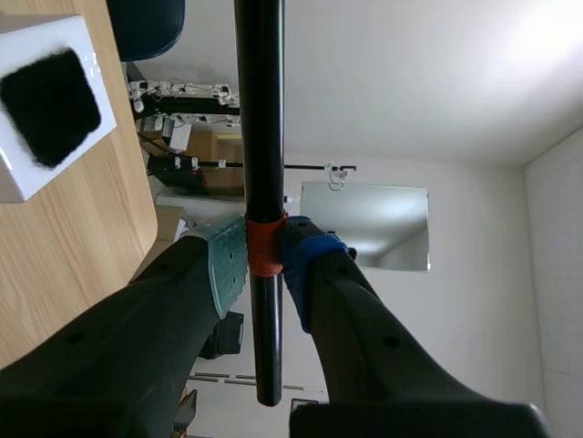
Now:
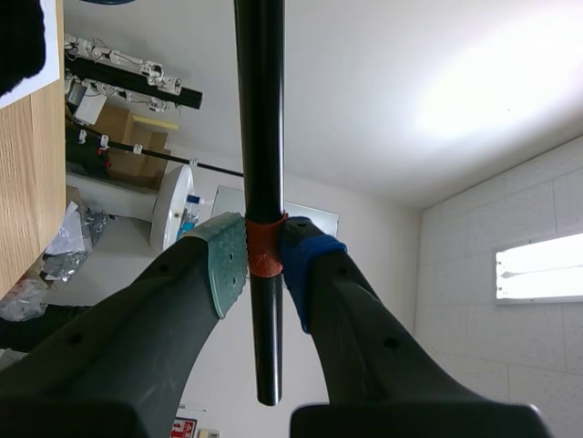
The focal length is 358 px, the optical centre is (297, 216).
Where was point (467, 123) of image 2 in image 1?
[554, 57]
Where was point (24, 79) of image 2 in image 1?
[89, 134]
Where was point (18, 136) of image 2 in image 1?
[109, 174]
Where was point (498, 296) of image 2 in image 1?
out of view
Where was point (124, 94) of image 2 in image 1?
[204, 118]
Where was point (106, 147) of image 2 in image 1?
[197, 167]
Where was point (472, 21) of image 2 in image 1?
out of view
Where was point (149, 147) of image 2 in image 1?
[235, 159]
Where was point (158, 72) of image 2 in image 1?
[226, 92]
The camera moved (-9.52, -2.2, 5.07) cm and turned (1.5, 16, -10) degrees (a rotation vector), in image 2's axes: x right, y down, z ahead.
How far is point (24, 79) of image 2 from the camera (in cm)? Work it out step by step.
Same point in image 1: (89, 134)
Lens distortion: small
Corrected for the turn = (89, 134) rotated by (-1.5, -16, 10) degrees = (-49, 73)
Shift in x = -49 - 24 = -73 px
Pixels from centre = -49 - 297 = -346 px
Depth = (focal length * move right - pixels from centre * move ahead) / shift = (358 * (-9.52) - (-346) * 5.07) / (-73) = (-3408.16 - (-1754.22)) / (-73) = -1653.94 / (-73) = 22.7 cm
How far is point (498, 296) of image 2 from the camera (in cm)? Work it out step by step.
Same point in image 1: out of view, so can't triangulate
Depth by eye: about 192.5 cm
